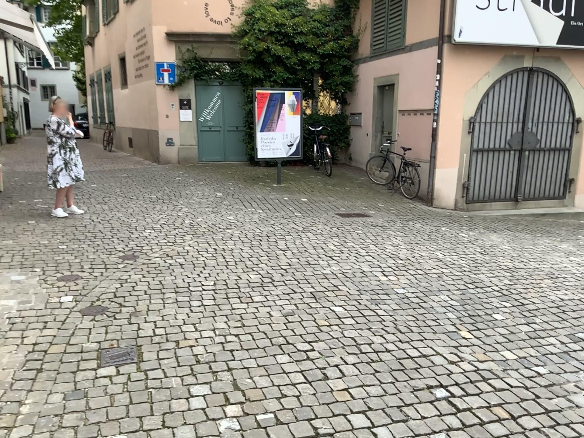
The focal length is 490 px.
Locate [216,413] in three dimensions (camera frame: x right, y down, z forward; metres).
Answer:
(-0.35, 0.96, 2.41)

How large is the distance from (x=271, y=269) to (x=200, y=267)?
27.5 inches

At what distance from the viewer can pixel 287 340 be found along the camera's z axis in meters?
3.27

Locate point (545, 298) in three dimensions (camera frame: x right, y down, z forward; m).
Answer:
(2.36, 0.73, 4.43)

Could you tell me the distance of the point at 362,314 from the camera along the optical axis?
149 inches

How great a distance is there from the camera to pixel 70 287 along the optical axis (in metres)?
4.06

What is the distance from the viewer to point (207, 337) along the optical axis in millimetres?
3244

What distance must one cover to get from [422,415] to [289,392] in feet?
2.29

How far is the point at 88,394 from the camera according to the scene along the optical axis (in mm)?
2529

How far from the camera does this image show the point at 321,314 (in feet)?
12.3

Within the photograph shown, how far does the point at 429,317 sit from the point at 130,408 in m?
2.38

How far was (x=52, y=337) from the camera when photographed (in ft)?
10.3

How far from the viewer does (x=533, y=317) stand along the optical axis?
13.1 ft

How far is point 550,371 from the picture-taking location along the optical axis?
3078mm

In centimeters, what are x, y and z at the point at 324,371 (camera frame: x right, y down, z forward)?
(22, 90, 288)

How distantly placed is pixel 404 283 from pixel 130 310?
8.23 ft

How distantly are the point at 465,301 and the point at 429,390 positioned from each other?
5.62ft
